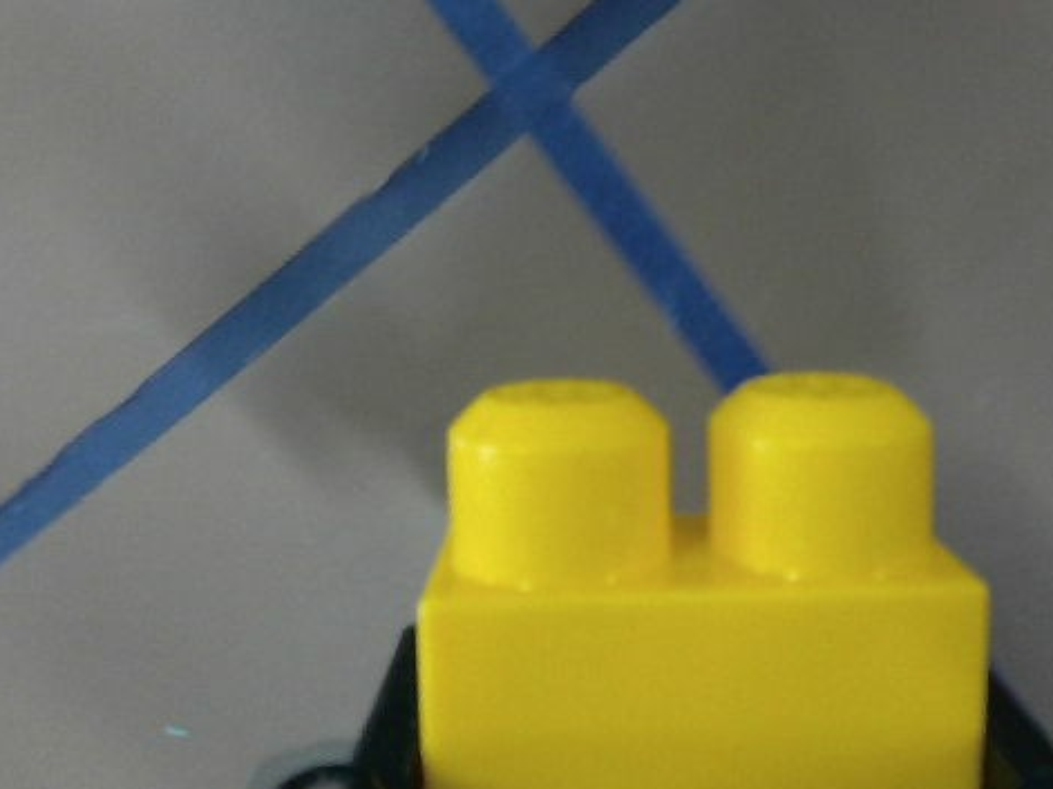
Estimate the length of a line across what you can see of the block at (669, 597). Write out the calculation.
True size ~ 6.4 cm
Edge pixels: (423, 597), (989, 597)
Size in pixels = 989 - 423 = 566 px
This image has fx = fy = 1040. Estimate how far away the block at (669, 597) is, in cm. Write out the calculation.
Distance from the camera = focal length * true size / size in pixels = 1040 * 6.4 / 566 = 11.8 cm
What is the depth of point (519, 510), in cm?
12.1
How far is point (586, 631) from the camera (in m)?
0.117
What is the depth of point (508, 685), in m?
0.117
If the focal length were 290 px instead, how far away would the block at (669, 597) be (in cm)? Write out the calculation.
Distance from the camera = focal length * true size / size in pixels = 290 * 6.4 / 566 = 3.3 cm
